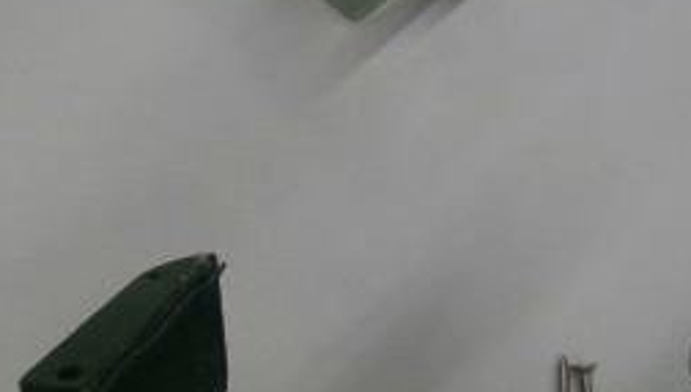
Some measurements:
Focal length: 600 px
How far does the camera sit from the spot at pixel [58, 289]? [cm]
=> Roughly 17.7 cm from the viewpoint.
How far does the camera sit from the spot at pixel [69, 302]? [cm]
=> Roughly 17.4 cm from the viewpoint.
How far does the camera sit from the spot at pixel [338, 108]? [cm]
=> Roughly 18.7 cm from the viewpoint.
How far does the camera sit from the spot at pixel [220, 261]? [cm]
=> Roughly 17.3 cm from the viewpoint.
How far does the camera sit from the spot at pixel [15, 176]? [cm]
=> Roughly 19.4 cm from the viewpoint.
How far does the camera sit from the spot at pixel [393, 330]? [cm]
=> Roughly 15.8 cm from the viewpoint.
